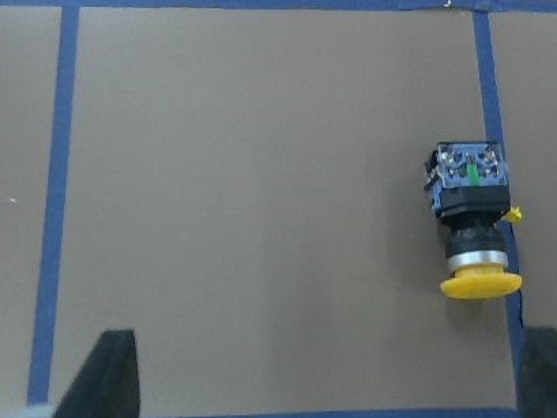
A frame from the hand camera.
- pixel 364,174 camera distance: 35.0 centimetres.
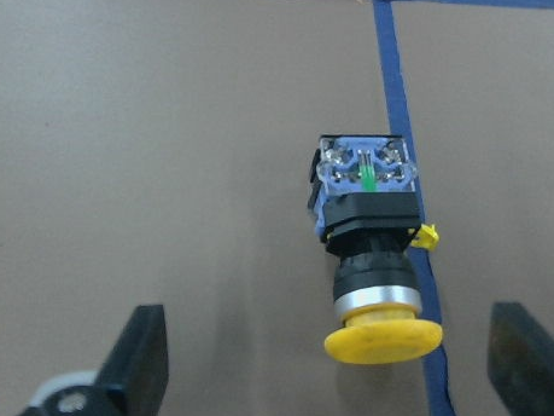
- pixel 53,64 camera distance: 24.2 centimetres.
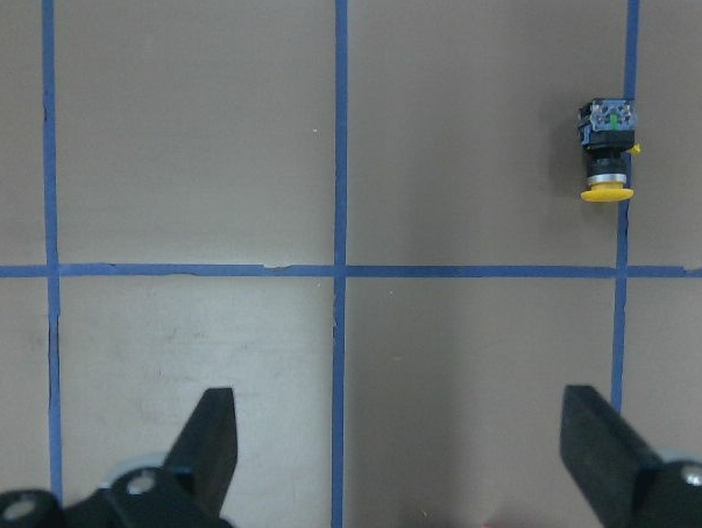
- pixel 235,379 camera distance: 45.9 centimetres.
